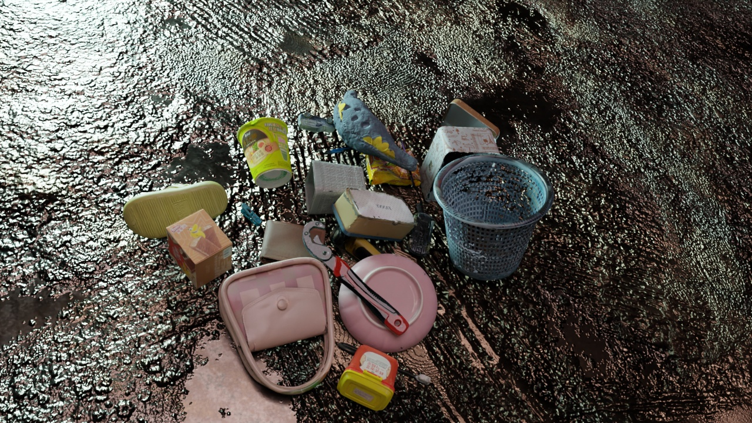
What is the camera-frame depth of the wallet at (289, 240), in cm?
107.4
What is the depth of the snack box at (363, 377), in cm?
92.9
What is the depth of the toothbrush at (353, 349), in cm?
98.1
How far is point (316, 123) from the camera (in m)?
1.26
